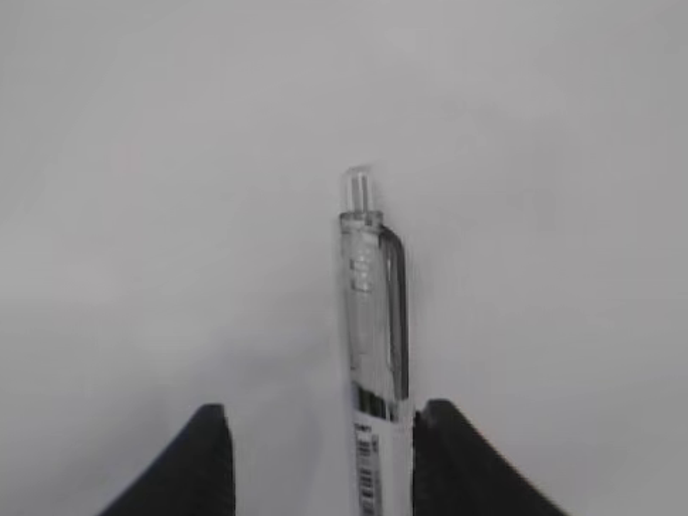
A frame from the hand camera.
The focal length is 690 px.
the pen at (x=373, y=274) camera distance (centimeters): 18.1
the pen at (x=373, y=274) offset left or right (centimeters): right by 1.5
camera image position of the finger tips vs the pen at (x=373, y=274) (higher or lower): lower
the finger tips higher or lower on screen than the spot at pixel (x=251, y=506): higher
